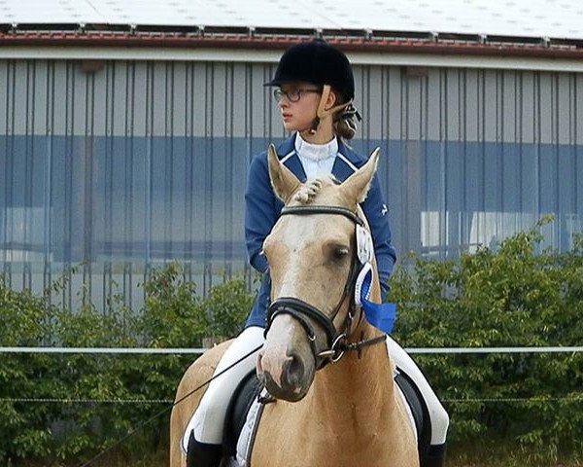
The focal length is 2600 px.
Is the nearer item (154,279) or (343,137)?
(343,137)

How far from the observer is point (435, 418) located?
1004 centimetres

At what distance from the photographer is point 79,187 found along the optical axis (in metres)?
33.4

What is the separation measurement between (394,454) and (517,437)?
1981 centimetres

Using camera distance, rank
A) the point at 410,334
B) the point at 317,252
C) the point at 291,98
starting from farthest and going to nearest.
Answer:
the point at 410,334 > the point at 291,98 > the point at 317,252

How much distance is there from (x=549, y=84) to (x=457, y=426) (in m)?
8.12

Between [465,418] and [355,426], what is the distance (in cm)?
2000

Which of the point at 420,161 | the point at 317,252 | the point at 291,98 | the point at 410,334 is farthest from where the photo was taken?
the point at 420,161

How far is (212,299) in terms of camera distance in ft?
97.8

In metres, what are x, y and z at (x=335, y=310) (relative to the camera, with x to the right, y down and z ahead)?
(0.13, 0.23, 7.90)

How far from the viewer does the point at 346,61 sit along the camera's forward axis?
10.1 metres

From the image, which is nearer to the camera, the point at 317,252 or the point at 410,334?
the point at 317,252

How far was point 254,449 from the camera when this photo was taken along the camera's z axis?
9586 millimetres

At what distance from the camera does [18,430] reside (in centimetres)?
2752

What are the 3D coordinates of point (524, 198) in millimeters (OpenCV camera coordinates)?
(3108, -461, 34781)

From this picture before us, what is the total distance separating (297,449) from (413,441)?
0.57m

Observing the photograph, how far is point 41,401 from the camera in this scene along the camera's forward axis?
2786 centimetres

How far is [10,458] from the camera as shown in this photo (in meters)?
27.3

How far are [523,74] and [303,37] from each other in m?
3.00

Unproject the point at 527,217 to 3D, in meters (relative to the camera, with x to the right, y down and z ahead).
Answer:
(3.15, -0.21, 34.78)

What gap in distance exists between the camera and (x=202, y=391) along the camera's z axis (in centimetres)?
1264

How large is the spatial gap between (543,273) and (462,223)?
472 centimetres

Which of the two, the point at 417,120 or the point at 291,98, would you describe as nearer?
the point at 291,98
